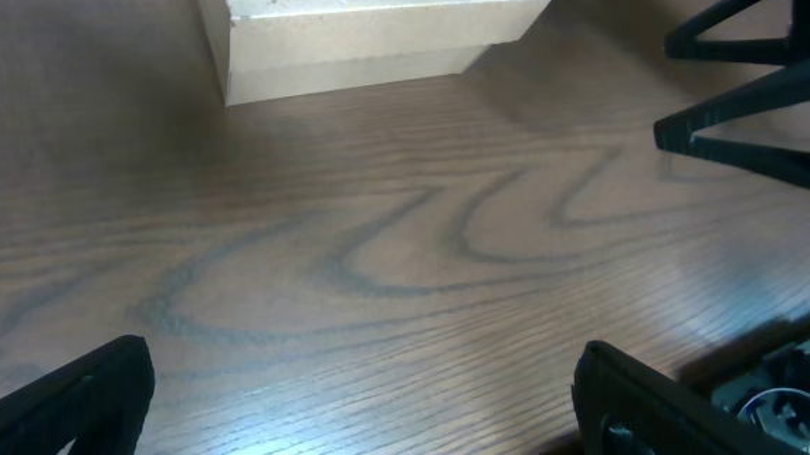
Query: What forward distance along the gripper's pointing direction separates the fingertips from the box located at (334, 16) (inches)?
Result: 7.1 inches.
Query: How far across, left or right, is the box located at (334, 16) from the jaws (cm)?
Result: Left 1.3 centimetres.
